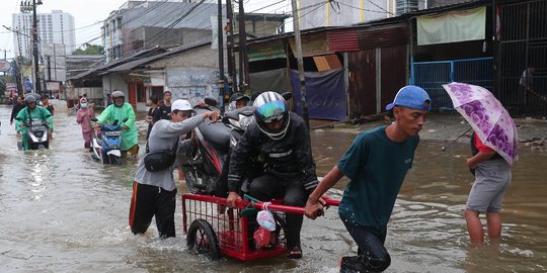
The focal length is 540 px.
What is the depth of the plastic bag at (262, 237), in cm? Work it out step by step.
Opposite edges: (259, 226), (259, 248)
Physical size ~ 18.2 cm
Size in pixels = 248 - 226 = 22 px
Depth = focal length * physical size / size in pixels = 540 * 18.2 / 22 = 446.7 cm
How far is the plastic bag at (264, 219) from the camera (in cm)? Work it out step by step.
Opposite edges: (267, 210), (267, 230)
Physical size ~ 15.6 cm
Size in pixels = 230 - 210 = 20 px
Depth = focal length * physical size / size in pixels = 540 * 15.6 / 20 = 421.2 cm
